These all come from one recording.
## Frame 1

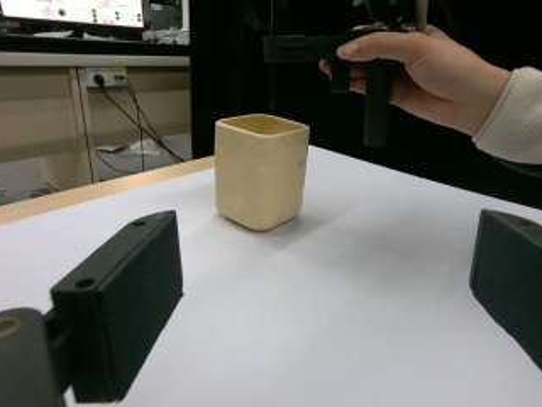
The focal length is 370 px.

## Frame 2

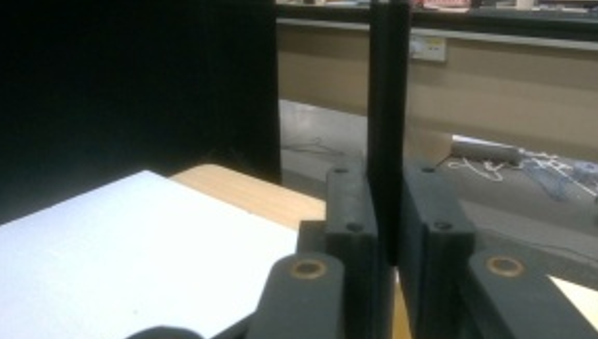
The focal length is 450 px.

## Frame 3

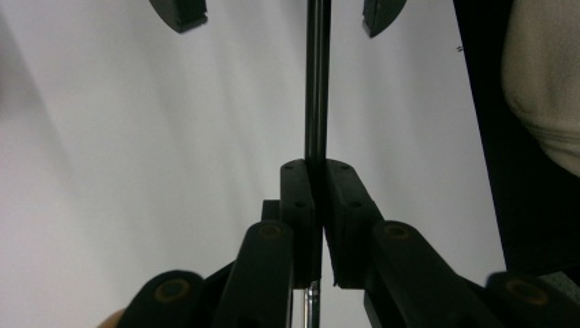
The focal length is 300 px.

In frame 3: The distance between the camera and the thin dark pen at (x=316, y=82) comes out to 8.4 cm.
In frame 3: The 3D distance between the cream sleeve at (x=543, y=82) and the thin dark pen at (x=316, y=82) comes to 18.5 cm.
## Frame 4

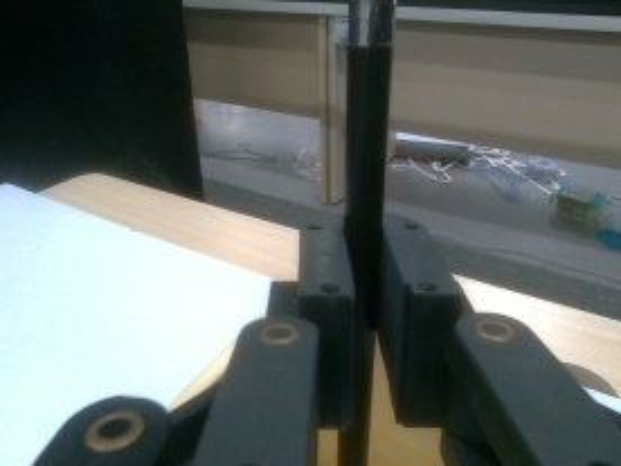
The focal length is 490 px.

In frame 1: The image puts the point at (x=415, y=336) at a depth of 27.6 cm.
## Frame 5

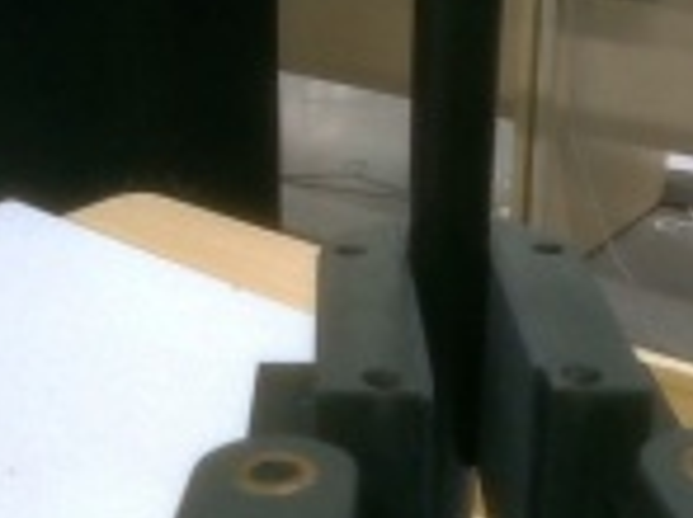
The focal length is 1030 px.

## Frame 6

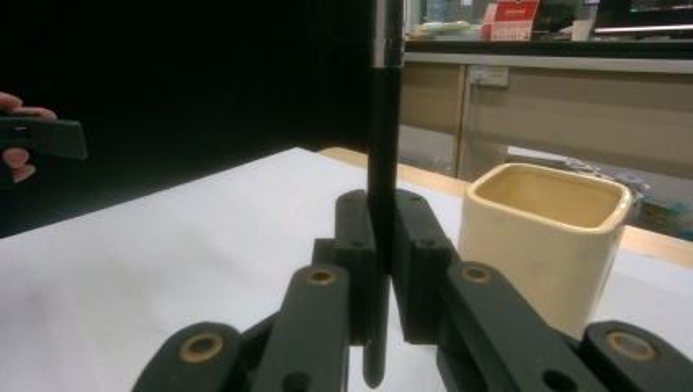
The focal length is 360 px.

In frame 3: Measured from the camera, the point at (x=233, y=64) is 18.7 cm away.
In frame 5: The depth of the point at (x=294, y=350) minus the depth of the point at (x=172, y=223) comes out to -17.2 cm.
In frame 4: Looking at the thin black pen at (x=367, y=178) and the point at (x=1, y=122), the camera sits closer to the thin black pen at (x=367, y=178).
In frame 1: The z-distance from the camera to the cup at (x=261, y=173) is 36.9 cm.
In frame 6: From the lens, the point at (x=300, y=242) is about 38.7 cm away.
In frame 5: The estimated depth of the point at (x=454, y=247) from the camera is 7.9 cm.
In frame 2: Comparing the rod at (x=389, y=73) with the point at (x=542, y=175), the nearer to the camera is the rod at (x=389, y=73).
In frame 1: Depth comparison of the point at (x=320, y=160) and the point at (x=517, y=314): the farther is the point at (x=320, y=160).
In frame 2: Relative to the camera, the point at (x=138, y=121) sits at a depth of 120.2 cm.
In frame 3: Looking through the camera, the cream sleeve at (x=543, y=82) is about 18.6 cm away.
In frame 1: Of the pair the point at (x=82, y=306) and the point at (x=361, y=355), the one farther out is the point at (x=361, y=355).
